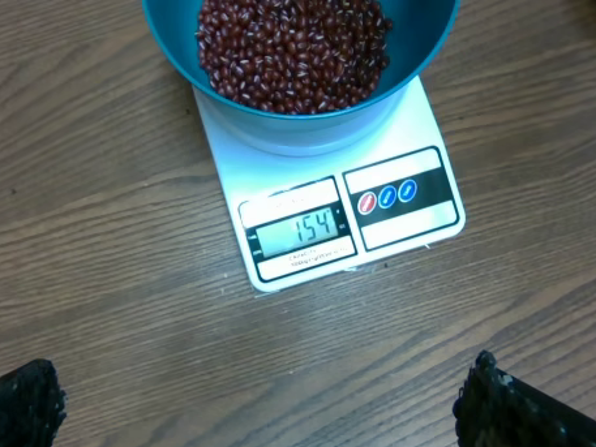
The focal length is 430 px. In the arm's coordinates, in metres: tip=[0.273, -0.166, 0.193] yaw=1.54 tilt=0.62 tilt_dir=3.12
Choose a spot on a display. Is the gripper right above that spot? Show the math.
Display: pixel (307, 228)
Spot straight below the gripper: (267, 331)
Error right in the picture: about 0.026 m
Error up in the picture: about 0.069 m
Picture right, in the arm's axes = (cos(yaw), sin(yaw)) = (cos(1.54), sin(1.54)) = (0.031, 1.000)
Picture up, in the arm's axes = (-sin(yaw), cos(yaw)) = (-1.000, 0.031)
Move = error right * picture right + error up * picture up = 0.026 * (0.031, 1.000) + 0.069 * (-1.000, 0.031) = (-0.068, 0.028) m
Goal = tip + move = (0.273, -0.166) + (-0.068, 0.028) = (0.205, -0.138) m
Length of the move = sqrt((-0.068)^2 + 0.028^2) = 0.074 m
Lined up (within 0.02 m)? 0.074 >= 0.02, so no
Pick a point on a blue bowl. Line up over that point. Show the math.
Blue bowl: pixel (416, 26)
Spot straight below the gripper: (267, 331)
Error right in the picture: about 0.085 m
Error up in the picture: about 0.182 m
Picture right, in the arm's axes = (cos(yaw), sin(yaw)) = (cos(1.54), sin(1.54)) = (0.031, 1.000)
Picture up, in the arm's axes = (-sin(yaw), cos(yaw)) = (-1.000, 0.031)
Move = error right * picture right + error up * picture up = 0.085 * (0.031, 1.000) + 0.182 * (-1.000, 0.031) = (-0.179, 0.091) m
Goal = tip + move = (0.273, -0.166) + (-0.179, 0.091) = (0.094, -0.075) m
Length of the move = sqrt((-0.179)^2 + 0.091^2) = 0.201 m
Lined up to begin with (within 0.02 m)? 0.201 >= 0.02, so no
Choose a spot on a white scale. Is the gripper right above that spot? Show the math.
White scale: pixel (343, 197)
Spot straight below the gripper: (267, 331)
Error right in the picture: about 0.050 m
Error up in the picture: about 0.090 m
Picture right, in the arm's axes = (cos(yaw), sin(yaw)) = (cos(1.54), sin(1.54)) = (0.031, 1.000)
Picture up, in the arm's axes = (-sin(yaw), cos(yaw)) = (-1.000, 0.031)
Move = error right * picture right + error up * picture up = 0.050 * (0.031, 1.000) + 0.090 * (-1.000, 0.031) = (-0.088, 0.053) m
Goal = tip + move = (0.273, -0.166) + (-0.088, 0.053) = (0.185, -0.113) m
Length of the move = sqrt((-0.088)^2 + 0.053^2) = 0.103 m
Lined up (within 0.02 m)? 0.103 >= 0.02, so no
